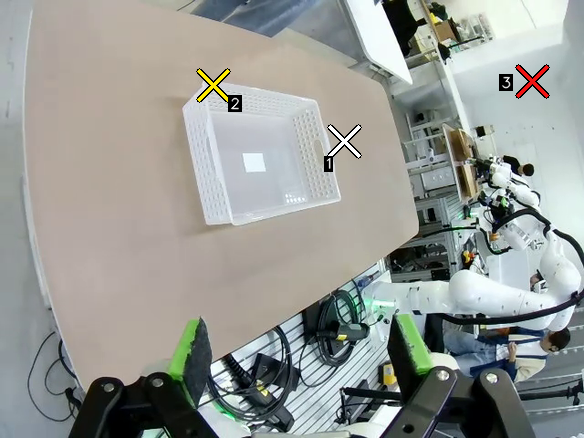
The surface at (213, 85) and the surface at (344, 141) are 47.6 centimetres apart.
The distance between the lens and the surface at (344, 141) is 84.6 centimetres.
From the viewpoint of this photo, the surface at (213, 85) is 44.3 centimetres away.
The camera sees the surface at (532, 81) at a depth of 355.9 centimetres.
